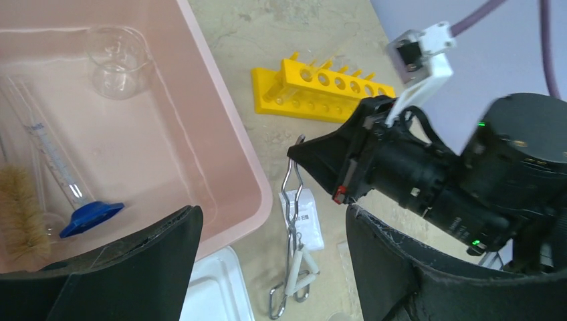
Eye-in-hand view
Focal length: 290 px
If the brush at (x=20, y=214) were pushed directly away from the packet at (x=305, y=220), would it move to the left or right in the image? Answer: Left
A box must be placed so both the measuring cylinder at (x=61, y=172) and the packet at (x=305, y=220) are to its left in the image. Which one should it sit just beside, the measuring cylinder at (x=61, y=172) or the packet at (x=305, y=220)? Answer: The packet
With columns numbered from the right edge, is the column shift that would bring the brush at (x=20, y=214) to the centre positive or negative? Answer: Negative
